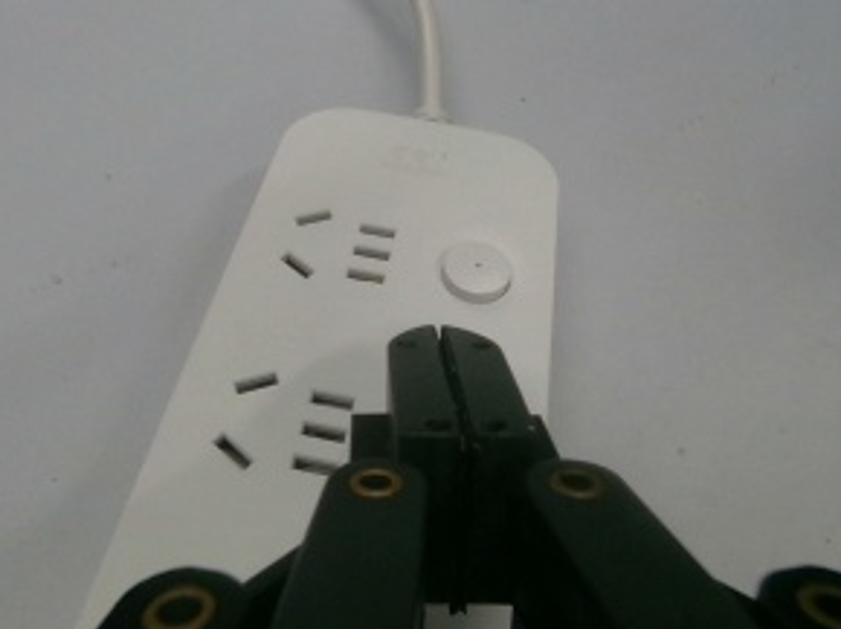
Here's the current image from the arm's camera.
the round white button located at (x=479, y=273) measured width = 14 mm
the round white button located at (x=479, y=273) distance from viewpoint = 126 mm
